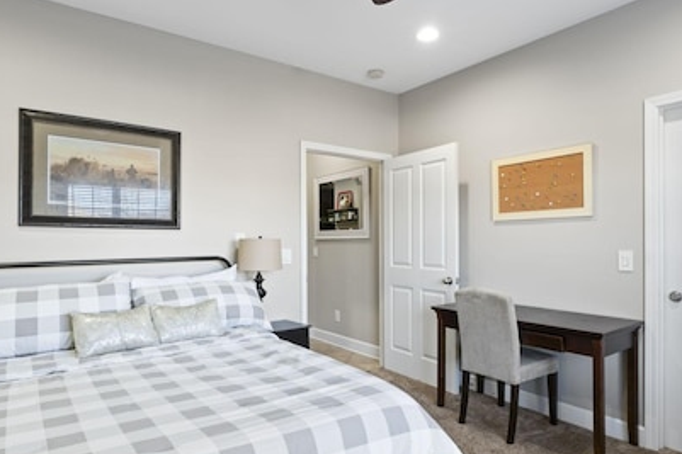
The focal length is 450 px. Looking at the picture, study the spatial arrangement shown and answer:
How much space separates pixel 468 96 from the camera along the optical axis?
12.6ft

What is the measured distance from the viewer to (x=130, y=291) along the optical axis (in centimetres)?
273

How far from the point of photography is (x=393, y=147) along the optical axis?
4.54 m

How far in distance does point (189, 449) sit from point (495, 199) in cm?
298

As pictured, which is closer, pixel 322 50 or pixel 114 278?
pixel 114 278

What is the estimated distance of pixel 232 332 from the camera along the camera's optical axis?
2.65 meters

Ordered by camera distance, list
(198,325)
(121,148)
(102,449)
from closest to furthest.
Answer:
(102,449)
(198,325)
(121,148)

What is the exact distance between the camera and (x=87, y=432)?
137cm

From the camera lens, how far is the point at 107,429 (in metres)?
1.39

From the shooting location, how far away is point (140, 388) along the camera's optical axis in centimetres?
177

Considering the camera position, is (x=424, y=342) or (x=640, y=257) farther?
(x=424, y=342)

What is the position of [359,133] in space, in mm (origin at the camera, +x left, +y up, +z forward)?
(-187, 882, 4284)

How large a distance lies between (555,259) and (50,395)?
3039 mm

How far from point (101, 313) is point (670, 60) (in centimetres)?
356

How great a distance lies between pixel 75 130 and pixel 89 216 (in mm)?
553

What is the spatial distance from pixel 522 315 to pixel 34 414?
272 centimetres

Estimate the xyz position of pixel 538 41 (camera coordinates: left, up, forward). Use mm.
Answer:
(-1464, 1367, 3299)

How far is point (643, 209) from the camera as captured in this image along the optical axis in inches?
107

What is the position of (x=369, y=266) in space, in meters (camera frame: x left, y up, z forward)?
(-0.32, -0.43, 4.83)

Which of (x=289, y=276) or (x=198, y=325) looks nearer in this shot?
(x=198, y=325)

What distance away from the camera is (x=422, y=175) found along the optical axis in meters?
3.94

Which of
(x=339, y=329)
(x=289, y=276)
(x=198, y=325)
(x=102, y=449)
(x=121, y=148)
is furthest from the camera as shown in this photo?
(x=339, y=329)

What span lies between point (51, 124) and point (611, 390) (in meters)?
3.93
